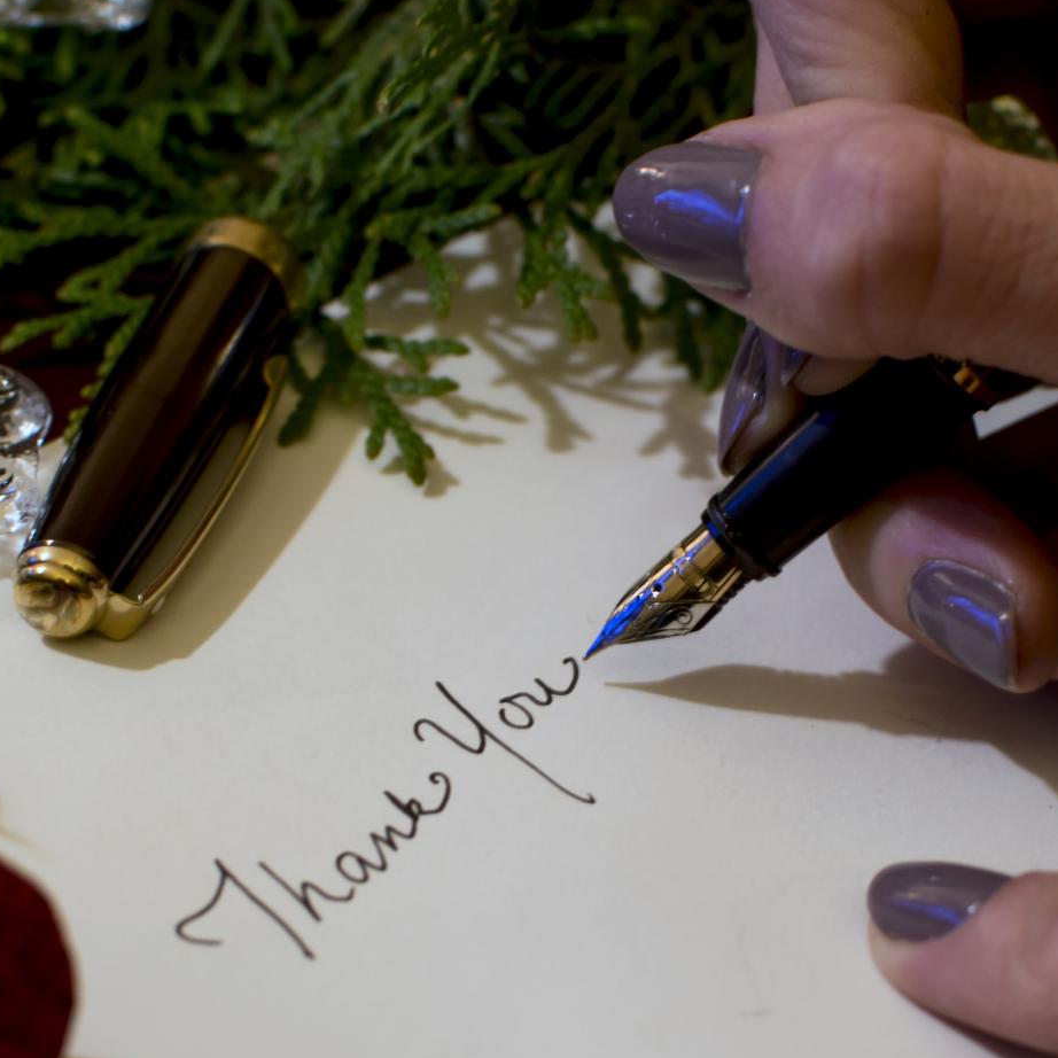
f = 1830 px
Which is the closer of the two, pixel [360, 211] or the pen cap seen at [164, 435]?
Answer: pen cap seen at [164, 435]
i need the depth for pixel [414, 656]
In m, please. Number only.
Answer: 0.245
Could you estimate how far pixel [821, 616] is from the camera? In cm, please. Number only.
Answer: 26.5
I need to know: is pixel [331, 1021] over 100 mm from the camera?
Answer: Yes.
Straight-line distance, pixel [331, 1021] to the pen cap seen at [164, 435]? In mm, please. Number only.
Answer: 87
